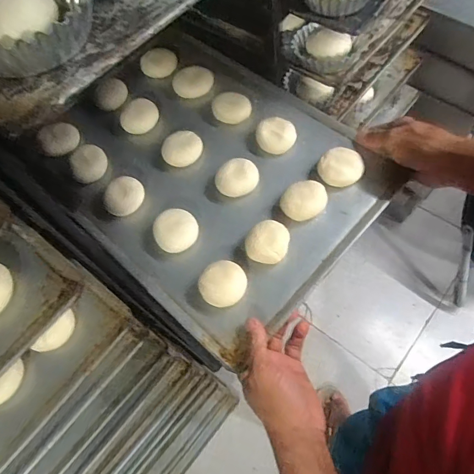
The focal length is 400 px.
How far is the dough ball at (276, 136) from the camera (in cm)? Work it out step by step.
Opposite edges: (255, 136), (297, 136)
True size ≈ 5.5 cm
Size in pixels = 297 - 255 = 42 px
Depth = focal length · true size / size in pixels = 400 · 5.5 / 42 = 52.4 cm
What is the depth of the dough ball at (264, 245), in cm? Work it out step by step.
Opposite edges: (244, 241), (289, 241)
True size ≈ 5.2 cm
Size in pixels = 289 - 244 = 45 px
Depth = focal length · true size / size in pixels = 400 · 5.2 / 45 = 46.2 cm
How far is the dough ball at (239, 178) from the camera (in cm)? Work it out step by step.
Opposite edges: (214, 178), (259, 178)
True size ≈ 5.8 cm
Size in pixels = 259 - 214 = 45 px
Depth = focal length · true size / size in pixels = 400 · 5.8 / 45 = 51.6 cm
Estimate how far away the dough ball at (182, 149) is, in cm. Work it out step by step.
Opposite edges: (160, 149), (203, 149)
True size ≈ 5.7 cm
Size in pixels = 203 - 160 = 43 px
Depth = focal length · true size / size in pixels = 400 · 5.7 / 43 = 53.0 cm
